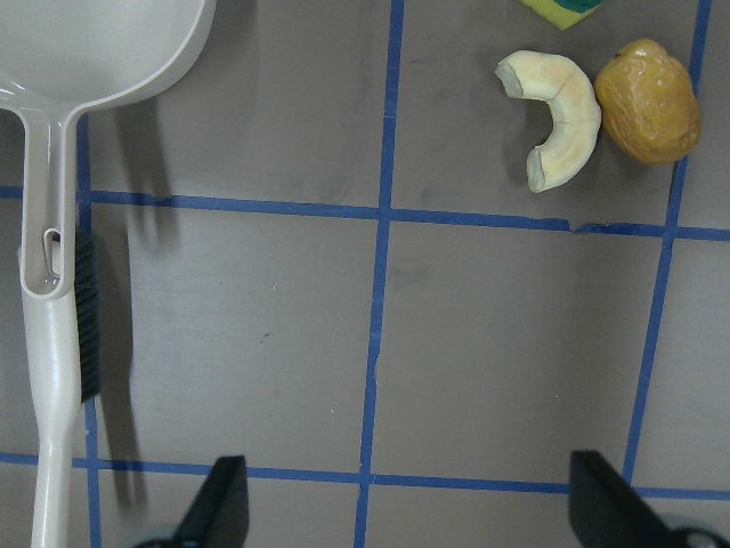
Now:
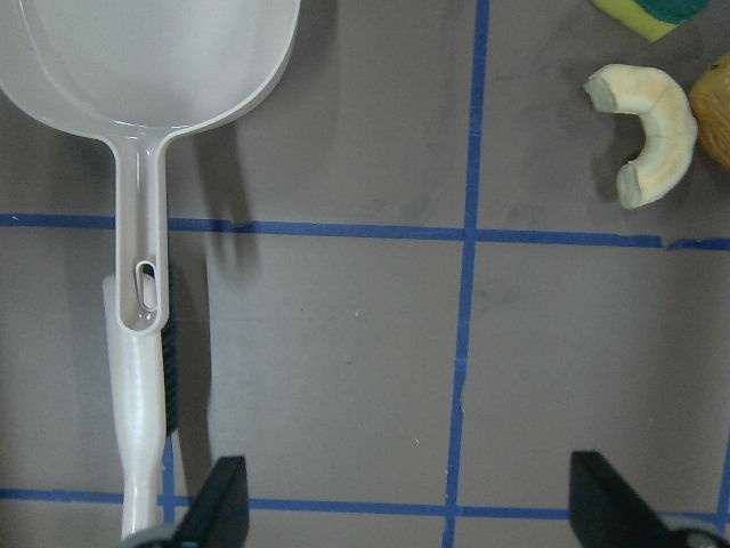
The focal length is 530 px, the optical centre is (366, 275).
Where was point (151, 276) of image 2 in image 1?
[58, 243]
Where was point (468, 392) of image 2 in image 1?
[382, 365]
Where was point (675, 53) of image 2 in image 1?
[589, 42]
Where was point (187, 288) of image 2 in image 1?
[109, 258]
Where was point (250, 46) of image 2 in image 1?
[169, 22]
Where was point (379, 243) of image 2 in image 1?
[296, 220]
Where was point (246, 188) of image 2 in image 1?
[167, 163]
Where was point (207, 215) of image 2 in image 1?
[128, 188]
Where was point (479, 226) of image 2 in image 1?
[393, 206]
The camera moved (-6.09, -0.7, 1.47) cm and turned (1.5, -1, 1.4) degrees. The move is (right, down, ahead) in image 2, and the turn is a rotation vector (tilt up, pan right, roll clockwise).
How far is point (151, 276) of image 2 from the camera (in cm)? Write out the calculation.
Same point in image 1: (58, 243)
Lens distortion: small
With the camera's turn undone = (58, 243) rotated by (-1.5, 1, -1.4) degrees = (70, 264)
Shift in x = 70 - 151 = -81 px
Pixels from centre = 70 - 366 = -296 px
Depth = (focal length * move right - pixels from centre * move ahead) / shift = (530 * (-6.09) - (-296) * 1.47) / (-81) = (-3227.7 - (-435.12)) / (-81) = -2792.58 / (-81) = 34.5 cm
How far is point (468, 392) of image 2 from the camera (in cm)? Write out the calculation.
Same point in image 1: (382, 365)
Lens distortion: small
With the camera's turn undone = (382, 365) rotated by (-1.5, 1, -1.4) degrees = (394, 379)
Shift in x = 394 - 468 = -74 px
Pixels from centre = 394 - 366 = 28 px
Depth = (focal length * move right - pixels from centre * move ahead) / shift = (530 * (-6.09) - 28 * 1.47) / (-74) = (-3227.7 - 41.16) / (-74) = -3268.86 / (-74) = 44.2 cm
